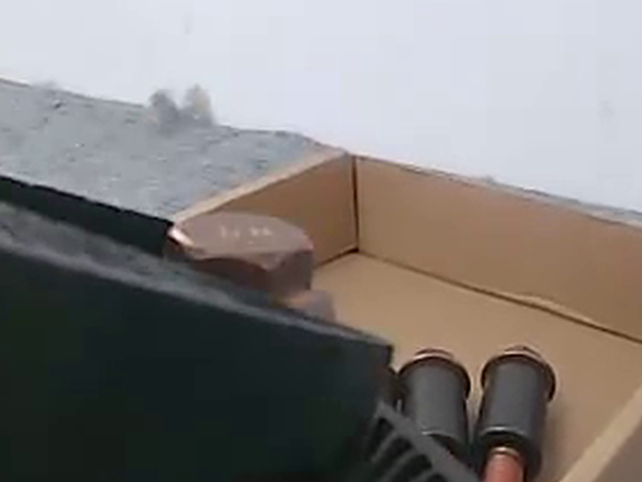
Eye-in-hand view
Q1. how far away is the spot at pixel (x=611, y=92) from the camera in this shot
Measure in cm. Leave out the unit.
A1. 42.4

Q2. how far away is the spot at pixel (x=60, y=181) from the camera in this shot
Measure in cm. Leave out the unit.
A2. 44.4

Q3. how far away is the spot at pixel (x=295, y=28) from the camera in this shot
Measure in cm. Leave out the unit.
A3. 48.5

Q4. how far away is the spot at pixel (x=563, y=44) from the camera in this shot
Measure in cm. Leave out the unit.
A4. 42.6

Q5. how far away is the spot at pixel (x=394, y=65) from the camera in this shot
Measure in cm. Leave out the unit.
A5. 46.7

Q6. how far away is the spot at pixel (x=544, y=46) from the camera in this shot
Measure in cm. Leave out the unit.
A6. 43.0

